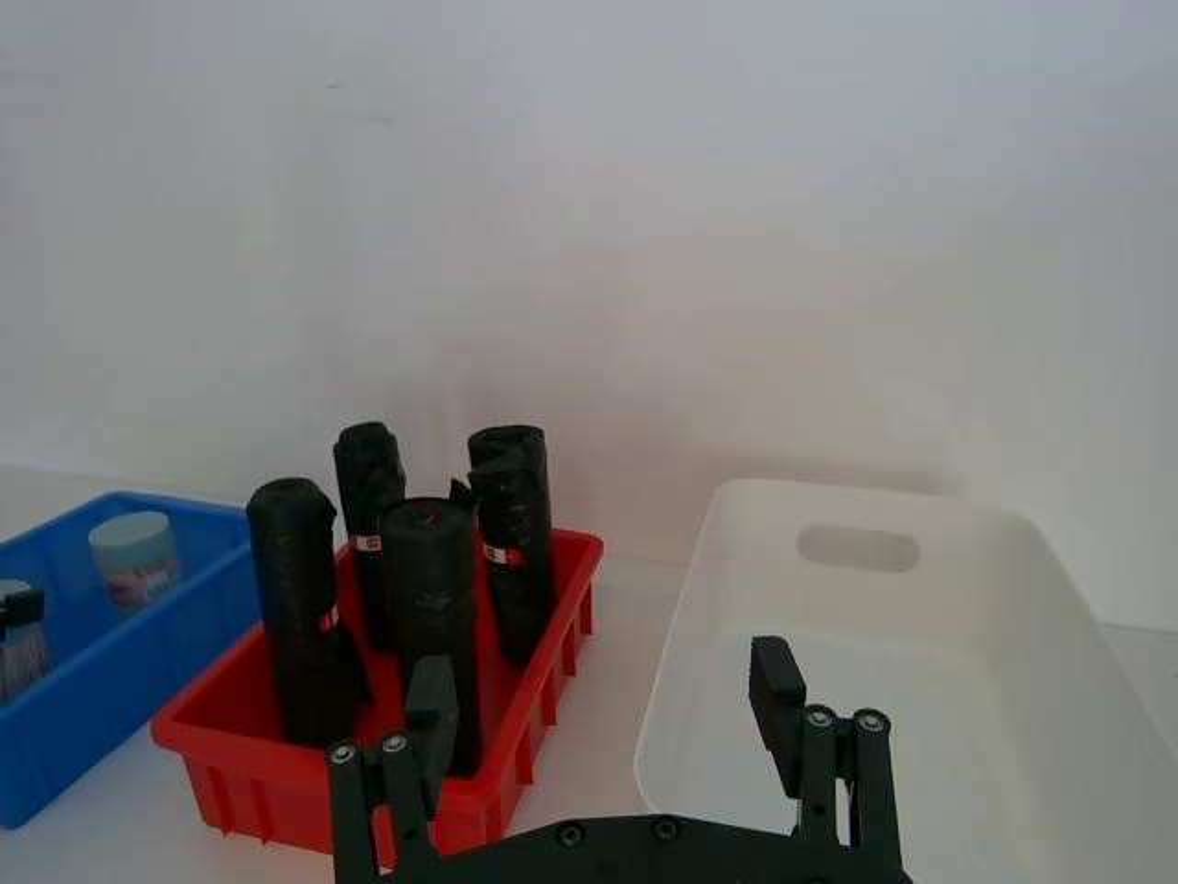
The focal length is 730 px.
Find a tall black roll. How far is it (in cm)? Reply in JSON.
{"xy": [427, 533], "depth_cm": 33.7}
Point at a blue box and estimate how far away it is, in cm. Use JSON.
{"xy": [120, 667], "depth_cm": 42.0}
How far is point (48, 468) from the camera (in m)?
0.787
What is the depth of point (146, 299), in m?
0.666
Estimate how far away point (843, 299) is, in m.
0.501
